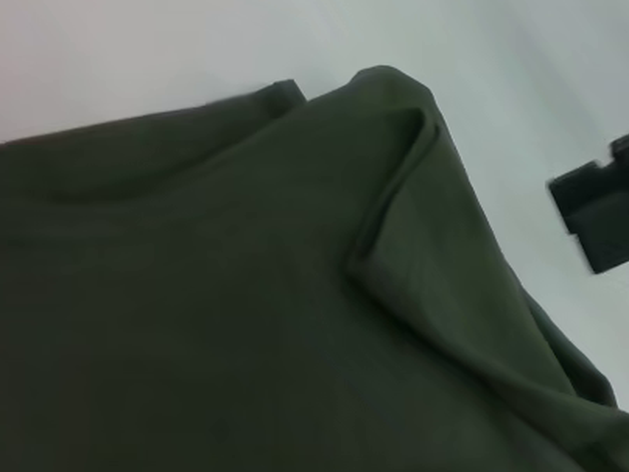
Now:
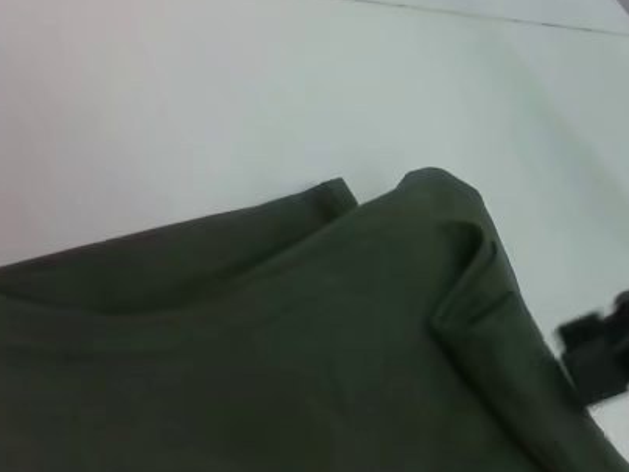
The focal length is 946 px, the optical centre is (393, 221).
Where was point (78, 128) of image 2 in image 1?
[17, 21]
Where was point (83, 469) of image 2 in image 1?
[28, 351]
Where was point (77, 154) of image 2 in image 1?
[16, 48]
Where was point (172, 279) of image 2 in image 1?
[116, 173]
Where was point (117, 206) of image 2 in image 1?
[59, 100]
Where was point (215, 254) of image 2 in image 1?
[161, 150]
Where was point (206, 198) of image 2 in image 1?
[151, 95]
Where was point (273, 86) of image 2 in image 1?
out of view
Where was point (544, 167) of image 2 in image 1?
[498, 76]
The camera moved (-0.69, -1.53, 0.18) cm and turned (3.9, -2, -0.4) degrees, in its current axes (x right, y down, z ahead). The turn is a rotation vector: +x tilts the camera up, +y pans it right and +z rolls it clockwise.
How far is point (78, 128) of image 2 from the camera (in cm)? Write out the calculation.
In image 1: (17, 21)
Lens distortion: small
Corrected for the turn = (17, 21) rotated by (-3.9, 2, 0.4) degrees = (60, 87)
Parallax in y = 87 - 128 = -41 px
Pixels from centre = 87 - 221 = -134 px
Depth = (focal length × move down - pixels from centre × move ahead) / parallax = (946 × (-1.53) - (-134) × 0.18) / (-41) = (-1447.38 - (-24.12)) / (-41) = -1423.26 / (-41) = 34.7 cm
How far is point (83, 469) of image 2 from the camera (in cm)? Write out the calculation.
In image 1: (28, 351)
Lens distortion: small
Corrected for the turn = (28, 351) rotated by (-3.9, 2, 0.4) degrees = (60, 413)
Parallax in y = 413 - 469 = -56 px
Pixels from centre = 413 - 221 = 192 px
Depth = (focal length × move down - pixels from centre × move ahead) / parallax = (946 × (-1.53) - 192 × 0.18) / (-56) = (-1447.38 - 34.56) / (-56) = -1481.94 / (-56) = 26.5 cm
